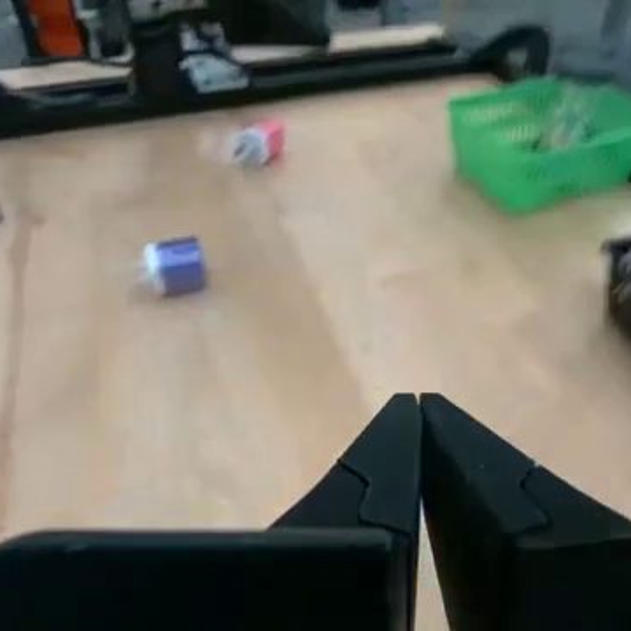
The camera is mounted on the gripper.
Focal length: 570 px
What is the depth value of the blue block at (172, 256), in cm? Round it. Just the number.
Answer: 37
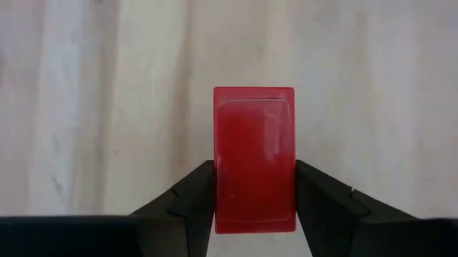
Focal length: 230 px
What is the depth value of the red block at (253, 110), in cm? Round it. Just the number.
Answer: 10
